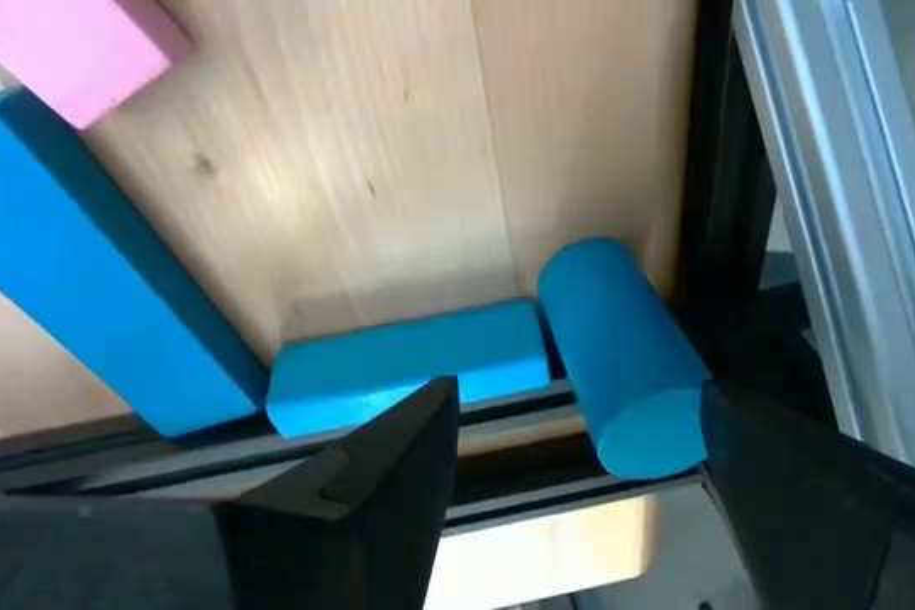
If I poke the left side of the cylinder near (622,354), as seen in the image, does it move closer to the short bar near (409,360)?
no

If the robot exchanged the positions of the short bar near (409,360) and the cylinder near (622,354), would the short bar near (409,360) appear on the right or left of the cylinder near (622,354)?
right

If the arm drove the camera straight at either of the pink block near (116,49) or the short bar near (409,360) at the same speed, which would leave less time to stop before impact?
the pink block

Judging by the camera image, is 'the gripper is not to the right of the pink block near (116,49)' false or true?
false

